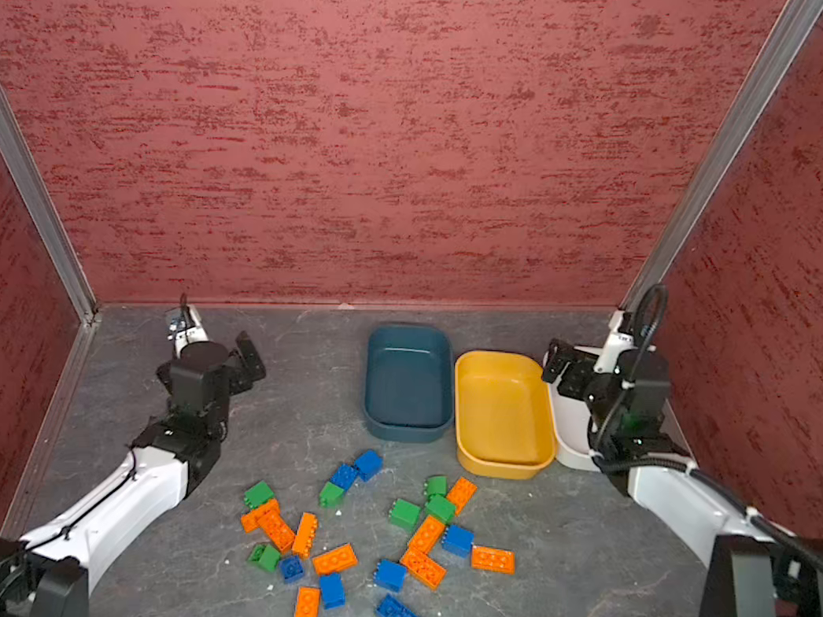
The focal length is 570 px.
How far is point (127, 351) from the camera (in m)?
1.167
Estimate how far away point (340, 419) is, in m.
1.065
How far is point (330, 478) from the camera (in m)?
0.970
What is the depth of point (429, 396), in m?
1.083
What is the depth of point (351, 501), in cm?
95.5
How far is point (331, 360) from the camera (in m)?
1.167
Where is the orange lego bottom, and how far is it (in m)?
(306, 605), 0.843 m
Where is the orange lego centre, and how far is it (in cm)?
(327, 564), 88.3 cm
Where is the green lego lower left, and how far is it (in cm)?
(266, 554), 87.0 cm
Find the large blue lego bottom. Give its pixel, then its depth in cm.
(390, 609), 84.6 cm
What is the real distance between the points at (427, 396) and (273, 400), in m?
0.294
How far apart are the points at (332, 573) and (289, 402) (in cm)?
33.6
